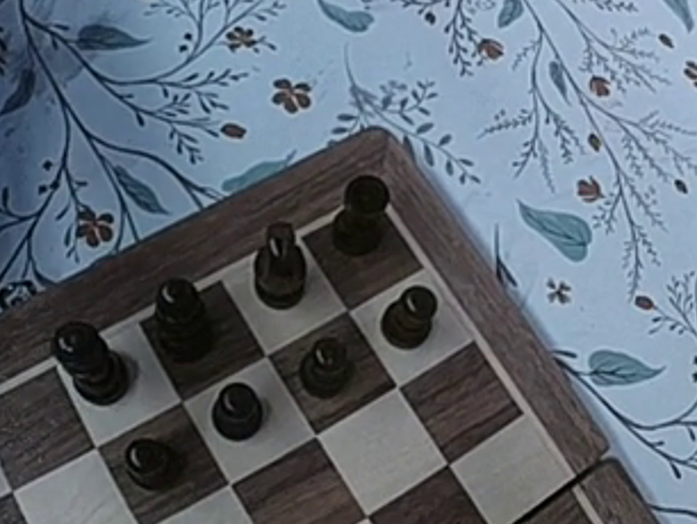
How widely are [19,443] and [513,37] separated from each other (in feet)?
0.87

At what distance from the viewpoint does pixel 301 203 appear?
26.6cm

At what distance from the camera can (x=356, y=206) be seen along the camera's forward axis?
0.770 feet

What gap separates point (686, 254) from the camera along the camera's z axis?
12.14 inches

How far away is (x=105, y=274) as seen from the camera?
9.75 inches

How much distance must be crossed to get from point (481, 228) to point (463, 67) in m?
0.08

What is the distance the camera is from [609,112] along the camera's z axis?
33.0cm

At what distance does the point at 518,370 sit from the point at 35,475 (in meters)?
0.16

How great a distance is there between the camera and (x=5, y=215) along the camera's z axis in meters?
0.28

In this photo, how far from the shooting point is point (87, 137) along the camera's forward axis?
0.29m

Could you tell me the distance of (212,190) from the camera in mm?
291

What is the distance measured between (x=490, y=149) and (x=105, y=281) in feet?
0.53

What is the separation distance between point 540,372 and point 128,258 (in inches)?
5.60

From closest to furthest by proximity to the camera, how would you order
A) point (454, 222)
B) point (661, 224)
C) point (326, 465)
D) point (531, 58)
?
1. point (326, 465)
2. point (454, 222)
3. point (661, 224)
4. point (531, 58)

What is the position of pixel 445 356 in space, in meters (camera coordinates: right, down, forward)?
(0.032, 0.031, 0.252)

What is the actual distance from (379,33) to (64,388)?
7.86 inches

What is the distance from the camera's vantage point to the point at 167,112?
0.30 metres

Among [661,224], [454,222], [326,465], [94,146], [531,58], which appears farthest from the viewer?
[531,58]

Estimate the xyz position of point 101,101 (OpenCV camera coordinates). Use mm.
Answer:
(-100, -65, 299)

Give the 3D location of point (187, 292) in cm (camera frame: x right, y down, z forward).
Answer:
(-4.4, 0.8, 20.8)

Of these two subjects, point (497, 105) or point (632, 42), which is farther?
point (632, 42)

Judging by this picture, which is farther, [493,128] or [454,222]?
[493,128]
